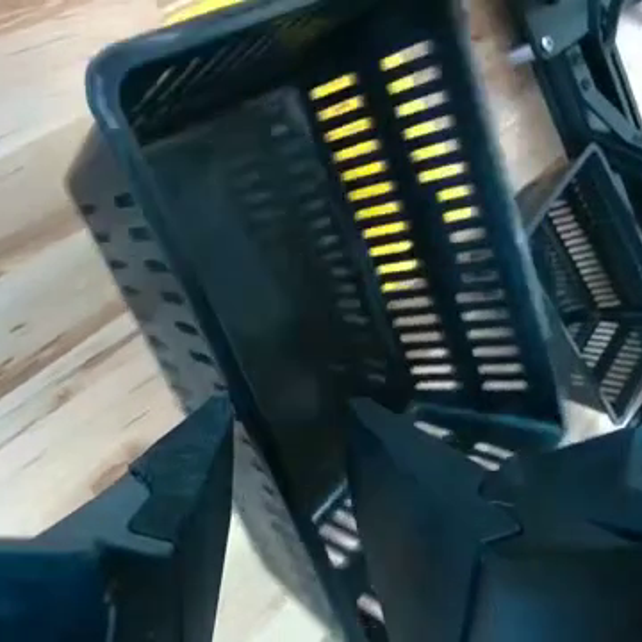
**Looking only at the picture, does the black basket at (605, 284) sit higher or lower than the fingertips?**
higher

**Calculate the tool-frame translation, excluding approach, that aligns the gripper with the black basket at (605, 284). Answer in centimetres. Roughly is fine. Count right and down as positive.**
[+26, +6]

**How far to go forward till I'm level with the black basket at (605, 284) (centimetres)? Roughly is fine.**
33

